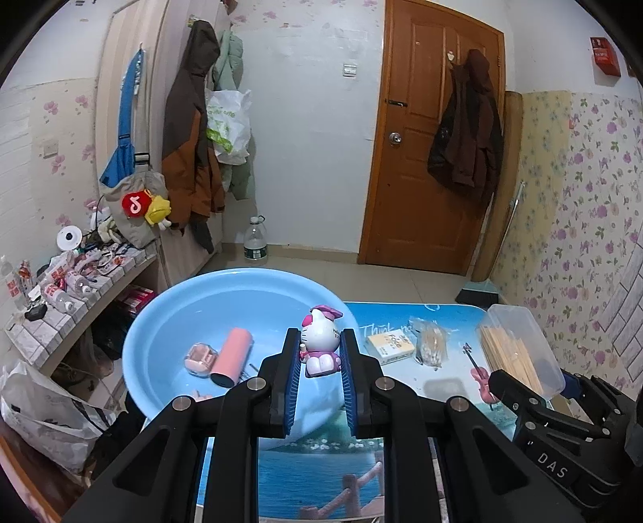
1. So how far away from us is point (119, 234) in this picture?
81.6 cm.
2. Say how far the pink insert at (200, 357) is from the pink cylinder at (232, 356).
4.3 cm.
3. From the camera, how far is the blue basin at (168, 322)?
26.8 cm.
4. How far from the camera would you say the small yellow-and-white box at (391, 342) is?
34.0 cm.
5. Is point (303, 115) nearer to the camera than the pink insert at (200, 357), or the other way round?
The pink insert at (200, 357).
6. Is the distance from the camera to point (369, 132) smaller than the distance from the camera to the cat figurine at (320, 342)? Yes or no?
No.
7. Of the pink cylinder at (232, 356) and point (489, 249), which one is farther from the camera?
Point (489, 249).
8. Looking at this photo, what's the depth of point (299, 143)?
137.2 cm.
